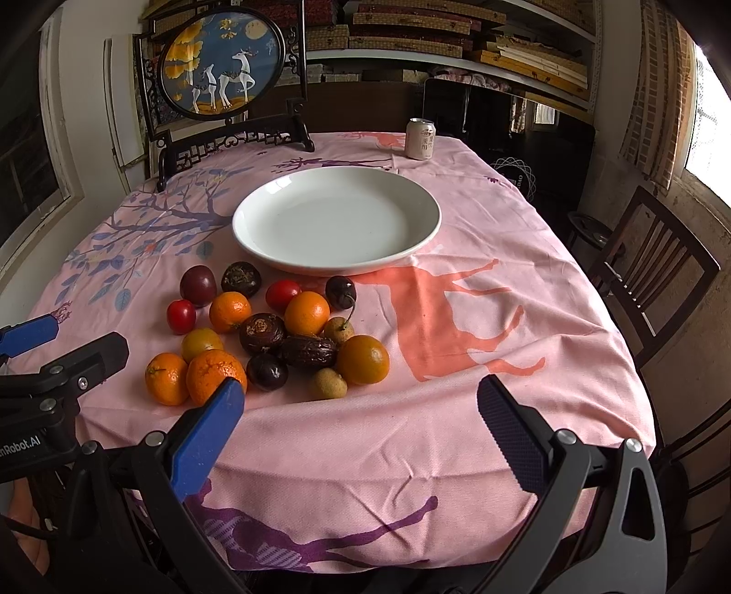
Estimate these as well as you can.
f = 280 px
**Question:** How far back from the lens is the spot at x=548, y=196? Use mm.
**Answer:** I'd estimate 1175 millimeters.

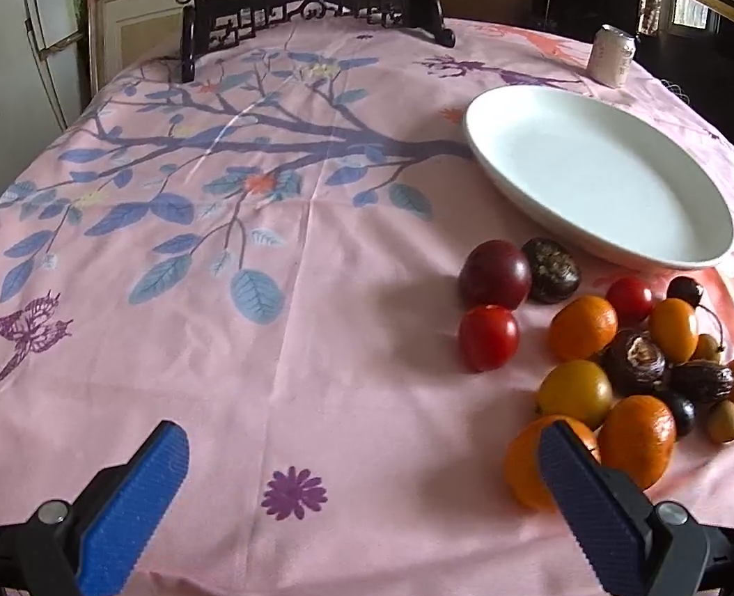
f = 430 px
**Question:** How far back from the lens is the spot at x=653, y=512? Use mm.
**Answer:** I'd estimate 63 millimeters.

